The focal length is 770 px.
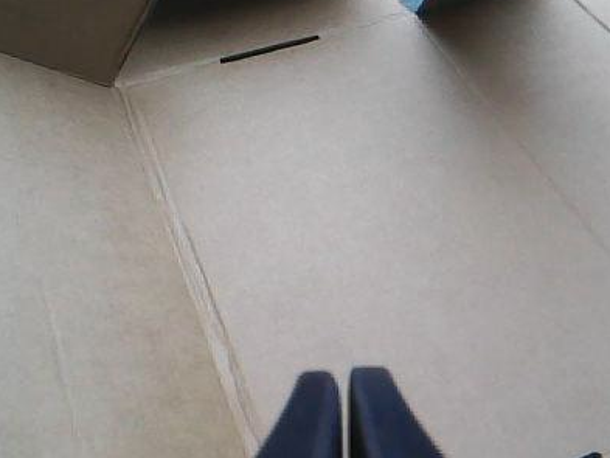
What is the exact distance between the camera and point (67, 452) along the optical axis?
233 millimetres

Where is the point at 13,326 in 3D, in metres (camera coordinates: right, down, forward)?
(-0.096, 0.032, 0.260)

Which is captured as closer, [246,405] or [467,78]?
[246,405]

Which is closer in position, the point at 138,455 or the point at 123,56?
the point at 138,455

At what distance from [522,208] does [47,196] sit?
0.212 metres

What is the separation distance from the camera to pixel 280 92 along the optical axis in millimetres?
419

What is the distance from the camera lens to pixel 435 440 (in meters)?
0.286

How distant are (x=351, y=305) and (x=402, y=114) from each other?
12.5 centimetres

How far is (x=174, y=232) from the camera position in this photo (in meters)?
0.358

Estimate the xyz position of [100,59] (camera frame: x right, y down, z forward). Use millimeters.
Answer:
(-107, -89, 410)

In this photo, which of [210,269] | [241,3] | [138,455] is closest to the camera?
[138,455]

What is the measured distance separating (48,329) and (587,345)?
20.7 cm

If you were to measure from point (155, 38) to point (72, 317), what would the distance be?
8.87 inches

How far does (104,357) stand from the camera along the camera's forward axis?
0.898 feet

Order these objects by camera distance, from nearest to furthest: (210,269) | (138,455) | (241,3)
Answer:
(138,455), (210,269), (241,3)

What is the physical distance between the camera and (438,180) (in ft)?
1.219

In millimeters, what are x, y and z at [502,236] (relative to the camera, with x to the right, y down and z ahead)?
(90, 4, 347)

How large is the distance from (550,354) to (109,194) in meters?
0.204

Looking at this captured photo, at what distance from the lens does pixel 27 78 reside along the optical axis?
0.384 m

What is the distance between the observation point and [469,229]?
35.1 centimetres

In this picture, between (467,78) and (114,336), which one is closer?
(114,336)

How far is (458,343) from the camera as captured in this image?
1.025ft

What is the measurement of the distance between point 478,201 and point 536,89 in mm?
91
